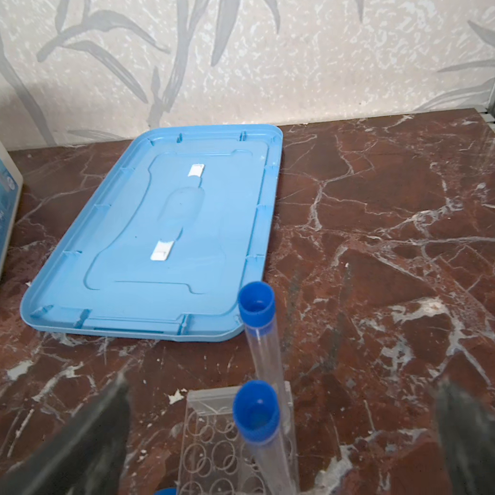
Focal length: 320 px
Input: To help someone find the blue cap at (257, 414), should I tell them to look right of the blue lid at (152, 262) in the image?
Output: yes
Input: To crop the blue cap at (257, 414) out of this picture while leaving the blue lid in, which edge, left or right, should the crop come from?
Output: right
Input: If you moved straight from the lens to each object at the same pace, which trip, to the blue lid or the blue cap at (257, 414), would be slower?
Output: the blue lid
